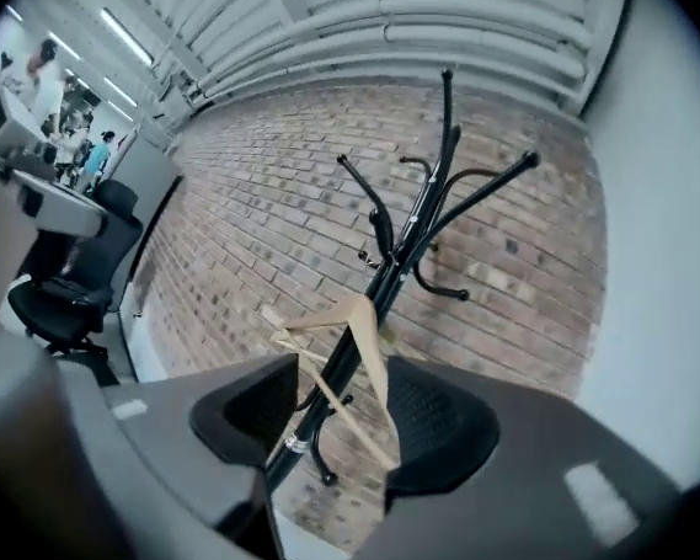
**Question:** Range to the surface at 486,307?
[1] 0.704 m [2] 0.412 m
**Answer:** 2

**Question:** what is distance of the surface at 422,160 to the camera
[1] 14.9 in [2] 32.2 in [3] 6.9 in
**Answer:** 1

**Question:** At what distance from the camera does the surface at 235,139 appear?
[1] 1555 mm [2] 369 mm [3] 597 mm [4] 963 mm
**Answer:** 4

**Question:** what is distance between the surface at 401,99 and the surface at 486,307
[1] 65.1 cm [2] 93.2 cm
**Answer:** 2

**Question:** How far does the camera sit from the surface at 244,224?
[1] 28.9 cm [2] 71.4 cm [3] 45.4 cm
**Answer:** 2

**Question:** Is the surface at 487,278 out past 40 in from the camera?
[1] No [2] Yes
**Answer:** 1

